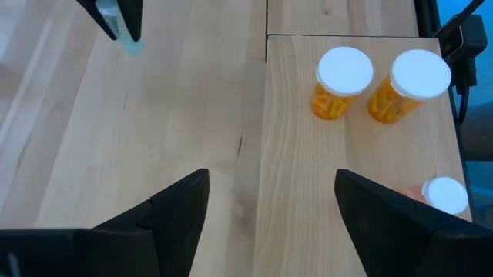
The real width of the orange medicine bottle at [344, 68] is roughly 0.040 meters.
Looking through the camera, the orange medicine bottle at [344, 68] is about 0.208 meters away.
